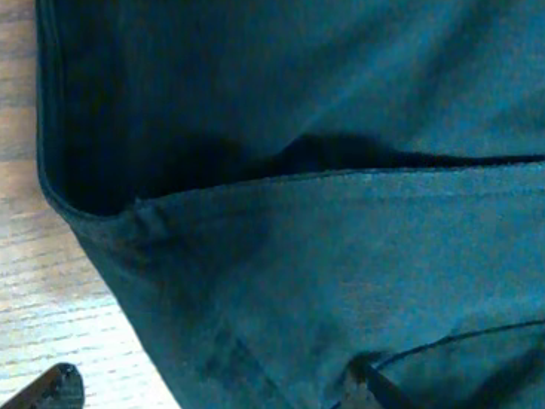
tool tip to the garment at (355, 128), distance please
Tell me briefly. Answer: 90 mm away.
